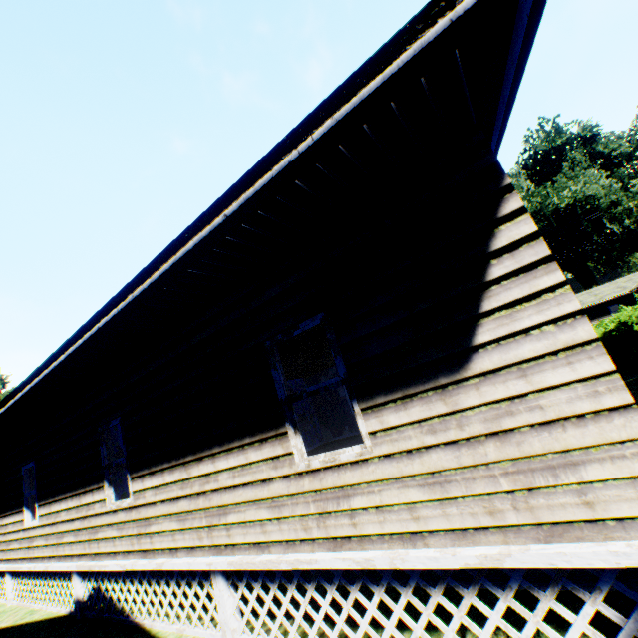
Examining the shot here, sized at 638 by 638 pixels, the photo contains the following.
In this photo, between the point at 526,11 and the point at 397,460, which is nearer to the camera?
the point at 526,11

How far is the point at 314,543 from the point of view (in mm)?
3594

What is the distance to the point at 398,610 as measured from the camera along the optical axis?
312 cm

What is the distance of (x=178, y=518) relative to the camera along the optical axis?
499 centimetres

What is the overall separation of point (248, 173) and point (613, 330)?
11743mm

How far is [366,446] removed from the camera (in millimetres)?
3350

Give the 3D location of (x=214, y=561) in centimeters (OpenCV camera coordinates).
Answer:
(-141, 329, 432)

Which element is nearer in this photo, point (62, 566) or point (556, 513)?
point (556, 513)

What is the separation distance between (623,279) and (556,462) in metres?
57.5

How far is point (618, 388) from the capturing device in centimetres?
227

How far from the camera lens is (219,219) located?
2.90 metres

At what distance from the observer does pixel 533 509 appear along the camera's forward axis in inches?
98.3

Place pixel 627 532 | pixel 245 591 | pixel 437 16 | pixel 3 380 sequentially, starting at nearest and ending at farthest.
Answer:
pixel 437 16
pixel 627 532
pixel 245 591
pixel 3 380

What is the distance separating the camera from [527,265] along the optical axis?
8.55ft

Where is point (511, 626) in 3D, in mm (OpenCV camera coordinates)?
(1742, 2777, 2881)

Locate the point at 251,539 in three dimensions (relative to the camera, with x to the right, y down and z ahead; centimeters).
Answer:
(-87, 285, 412)

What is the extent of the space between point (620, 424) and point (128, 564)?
23.8 feet

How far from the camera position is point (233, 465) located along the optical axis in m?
4.38

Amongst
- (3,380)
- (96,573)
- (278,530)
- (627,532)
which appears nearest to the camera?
(627,532)

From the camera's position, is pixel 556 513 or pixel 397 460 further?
pixel 397 460

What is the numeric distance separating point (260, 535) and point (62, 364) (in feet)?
12.8

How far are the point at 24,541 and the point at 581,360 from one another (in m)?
13.2

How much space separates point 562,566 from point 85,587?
899 centimetres
